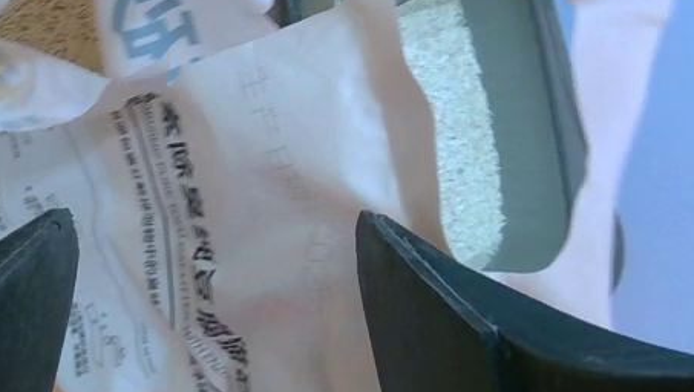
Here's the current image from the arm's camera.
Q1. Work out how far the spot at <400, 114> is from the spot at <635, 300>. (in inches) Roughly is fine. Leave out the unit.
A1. 23

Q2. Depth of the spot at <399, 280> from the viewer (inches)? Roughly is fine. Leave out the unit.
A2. 5

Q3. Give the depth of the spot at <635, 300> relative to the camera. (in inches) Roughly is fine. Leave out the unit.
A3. 26

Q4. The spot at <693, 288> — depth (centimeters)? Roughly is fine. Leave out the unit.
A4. 62

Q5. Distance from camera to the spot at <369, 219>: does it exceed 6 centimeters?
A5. Yes.

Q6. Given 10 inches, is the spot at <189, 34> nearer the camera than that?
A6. Yes.

